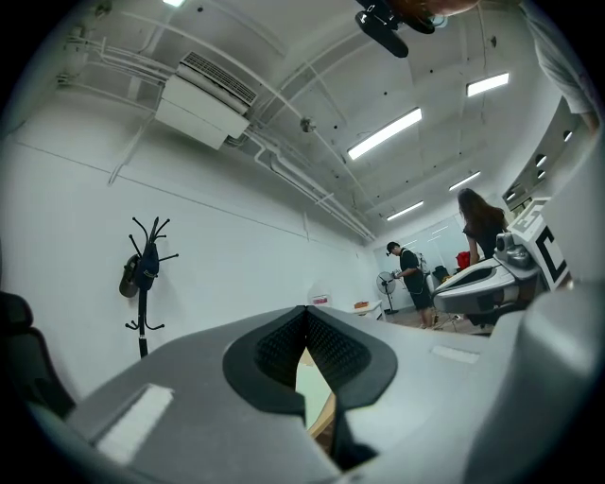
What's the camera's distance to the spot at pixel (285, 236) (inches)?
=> 78.6 in.
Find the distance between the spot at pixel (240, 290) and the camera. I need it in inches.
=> 47.6 in.
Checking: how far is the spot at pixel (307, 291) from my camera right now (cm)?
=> 190.1 cm.
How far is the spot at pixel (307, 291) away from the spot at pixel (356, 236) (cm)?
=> 359.9 cm.
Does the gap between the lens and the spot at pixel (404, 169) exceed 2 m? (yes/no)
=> Yes.
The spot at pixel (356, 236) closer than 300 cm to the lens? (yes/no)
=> No.
